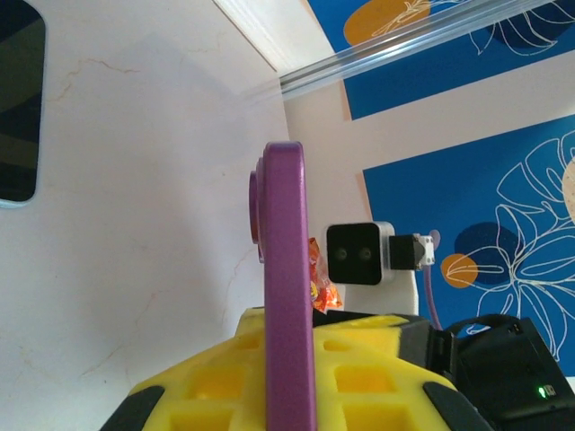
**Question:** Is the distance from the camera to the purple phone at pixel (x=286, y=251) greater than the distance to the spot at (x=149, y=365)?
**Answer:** No

